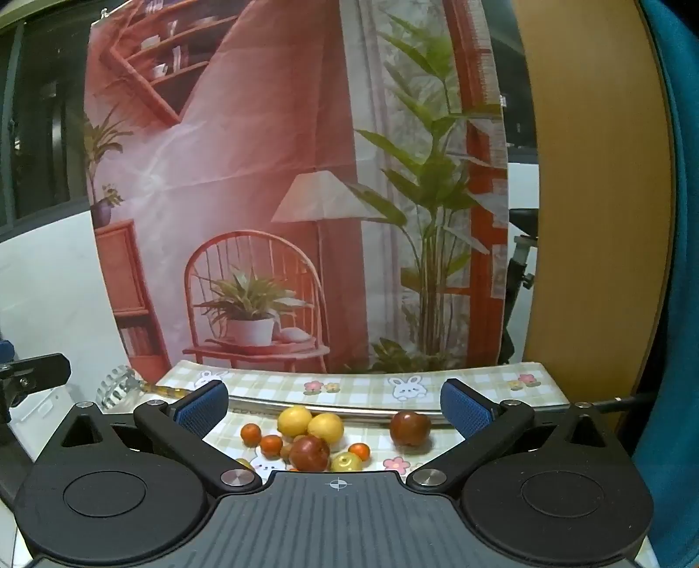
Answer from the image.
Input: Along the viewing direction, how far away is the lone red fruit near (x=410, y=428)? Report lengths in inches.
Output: About 18.6 inches
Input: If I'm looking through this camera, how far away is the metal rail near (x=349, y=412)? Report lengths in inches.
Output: About 22.1 inches
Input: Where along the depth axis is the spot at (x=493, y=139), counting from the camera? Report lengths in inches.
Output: About 26.4 inches
